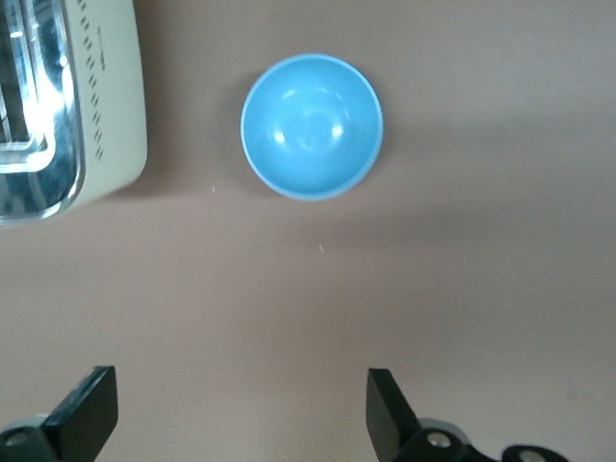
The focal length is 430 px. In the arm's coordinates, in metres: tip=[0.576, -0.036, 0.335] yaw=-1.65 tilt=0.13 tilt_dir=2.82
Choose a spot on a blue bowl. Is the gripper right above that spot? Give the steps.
Blue bowl: pixel (312, 123)
Where the gripper would land: (268, 224)
Offset right in the image ≈ 0.049 m
Offset up in the image ≈ 0.110 m
Image right, in the arm's axes = (cos(yaw), sin(yaw)) = (cos(-1.65), sin(-1.65)) = (-0.079, -0.997)
Image up, in the arm's axes = (-sin(yaw), cos(yaw)) = (0.997, -0.079)
Move = offset right * image right + offset up * image up = 0.049 * (-0.079, -0.997) + 0.110 * (0.997, -0.079) = (0.106, -0.058) m
Goal = tip + move = (0.576, -0.036) + (0.106, -0.058) = (0.682, -0.094) m
Distance to move = sqrt(0.106^2 + (-0.058)^2) = 0.121 m
Lined up (within 0.02 m)? 0.121 >= 0.02, so no
